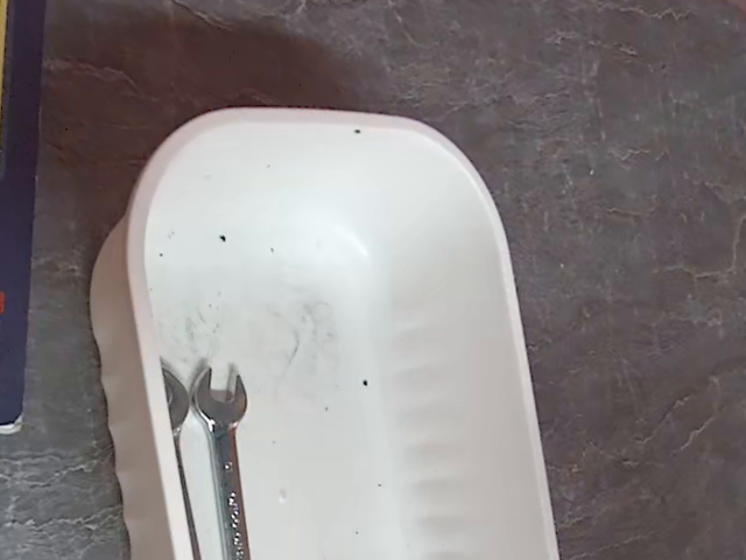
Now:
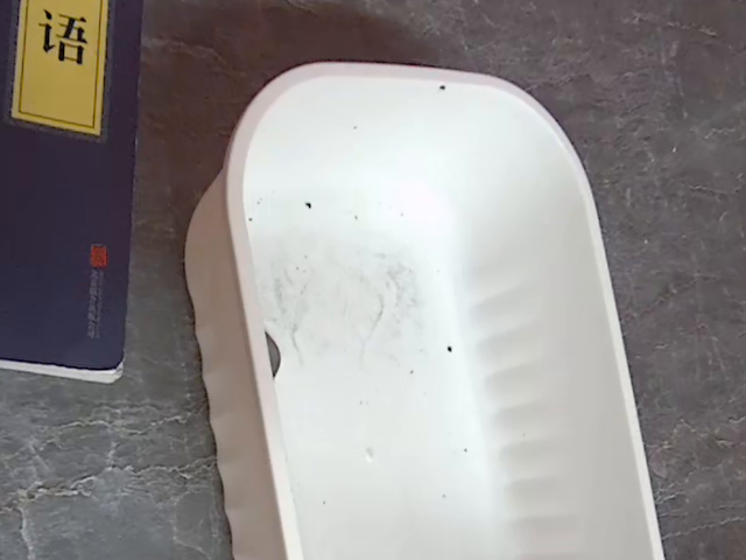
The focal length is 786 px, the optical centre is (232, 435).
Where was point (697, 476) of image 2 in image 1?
[604, 497]
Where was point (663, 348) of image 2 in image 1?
[575, 372]
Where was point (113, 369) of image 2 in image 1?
[11, 422]
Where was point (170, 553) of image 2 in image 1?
out of view
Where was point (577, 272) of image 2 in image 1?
[490, 315]
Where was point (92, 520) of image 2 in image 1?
out of view
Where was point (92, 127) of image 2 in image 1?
out of view
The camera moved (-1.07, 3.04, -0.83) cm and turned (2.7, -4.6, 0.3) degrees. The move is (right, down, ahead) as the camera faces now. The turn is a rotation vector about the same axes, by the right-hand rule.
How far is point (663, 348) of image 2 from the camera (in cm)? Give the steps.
In image 1: (575, 372)
Lens distortion: small
Corrected for the turn = (575, 372) rotated by (-2.7, 4.6, -0.3) degrees = (652, 405)
Disparity in y = 405 - 348 = 57 px
Pixels from centre = 405 - 435 = -30 px
Depth = (focal length * move down - pixels from centre * move ahead) / disparity = (786 * 3.04 - (-30) * (-0.83)) / 57 = (2389.44 - 24.9) / 57 = 2364.54 / 57 = 41.5 cm
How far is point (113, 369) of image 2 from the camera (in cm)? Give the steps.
In image 1: (11, 422)
Lens distortion: small
Corrected for the turn = (11, 422) rotated by (-2.7, 4.6, -0.3) degrees = (78, 460)
Disparity in y = 460 - 369 = 91 px
Pixels from centre = 460 - 435 = 25 px
Depth = (focal length * move down - pixels from centre * move ahead) / disparity = (786 * 3.04 - 25 * (-0.83)) / 91 = (2389.44 - (-20.75)) / 91 = 2410.19 / 91 = 26.5 cm
